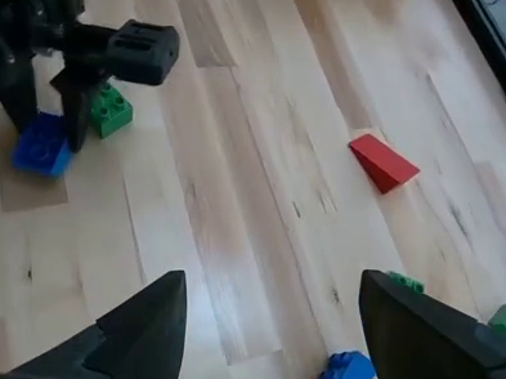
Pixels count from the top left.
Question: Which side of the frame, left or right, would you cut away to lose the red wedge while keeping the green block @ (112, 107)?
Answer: Right

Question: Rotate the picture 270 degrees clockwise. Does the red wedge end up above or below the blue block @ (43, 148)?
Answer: Above

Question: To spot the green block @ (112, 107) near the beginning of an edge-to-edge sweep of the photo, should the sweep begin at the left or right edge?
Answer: Left

